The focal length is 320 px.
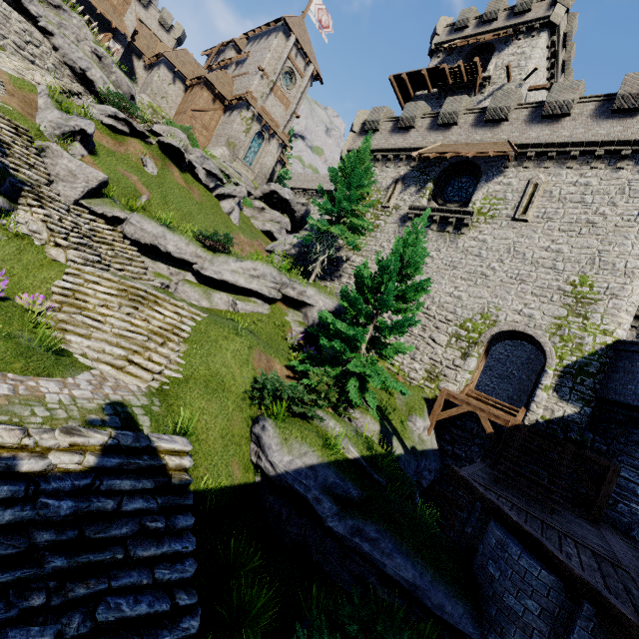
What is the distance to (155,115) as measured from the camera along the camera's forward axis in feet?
103

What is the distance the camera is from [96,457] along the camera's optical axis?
5.01 meters

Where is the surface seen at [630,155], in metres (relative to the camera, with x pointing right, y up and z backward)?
(14.86, 7.85, -15.27)

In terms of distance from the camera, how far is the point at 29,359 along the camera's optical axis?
6547 millimetres

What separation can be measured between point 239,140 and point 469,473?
3455 centimetres

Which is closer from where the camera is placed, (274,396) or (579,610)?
(579,610)

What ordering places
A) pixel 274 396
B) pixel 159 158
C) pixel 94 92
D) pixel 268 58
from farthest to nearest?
1. pixel 268 58
2. pixel 94 92
3. pixel 159 158
4. pixel 274 396

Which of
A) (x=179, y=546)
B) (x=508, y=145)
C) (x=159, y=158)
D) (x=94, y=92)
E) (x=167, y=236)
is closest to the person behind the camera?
(x=179, y=546)

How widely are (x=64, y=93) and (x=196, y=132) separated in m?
16.7

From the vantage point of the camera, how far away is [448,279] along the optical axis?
60.4 ft

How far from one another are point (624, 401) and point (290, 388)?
1311cm

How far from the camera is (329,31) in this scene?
1553 inches

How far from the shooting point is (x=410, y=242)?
1144cm

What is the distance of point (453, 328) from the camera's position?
17.4 metres

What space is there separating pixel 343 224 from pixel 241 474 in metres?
16.5

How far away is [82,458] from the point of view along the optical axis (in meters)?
4.89

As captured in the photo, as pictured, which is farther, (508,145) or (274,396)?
(508,145)

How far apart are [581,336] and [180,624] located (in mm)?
17170

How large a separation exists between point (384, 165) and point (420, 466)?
20488 millimetres

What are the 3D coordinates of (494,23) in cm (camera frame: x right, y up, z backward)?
(1532, 2589, -2794)

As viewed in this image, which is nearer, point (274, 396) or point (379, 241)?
point (274, 396)

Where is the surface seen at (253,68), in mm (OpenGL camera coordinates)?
(-6871, 25985, -33062)

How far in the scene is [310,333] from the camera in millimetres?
15305
